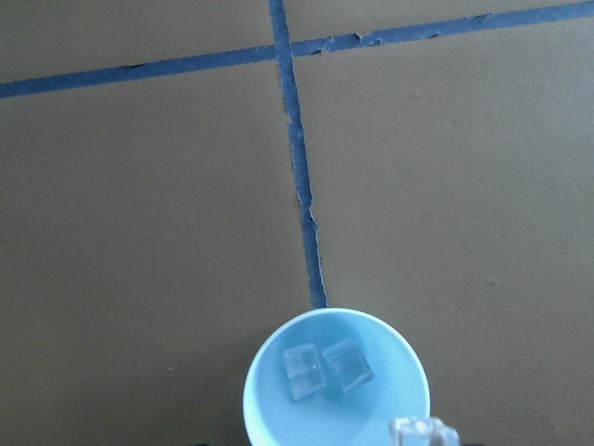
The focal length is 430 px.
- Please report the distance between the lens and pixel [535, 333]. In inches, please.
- About 10.3in
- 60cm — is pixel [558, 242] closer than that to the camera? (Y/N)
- Y
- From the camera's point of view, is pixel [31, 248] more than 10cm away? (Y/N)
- Y
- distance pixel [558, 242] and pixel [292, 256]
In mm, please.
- About 166mm
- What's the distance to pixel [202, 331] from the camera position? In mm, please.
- About 263mm
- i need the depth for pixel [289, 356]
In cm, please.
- About 24.9cm
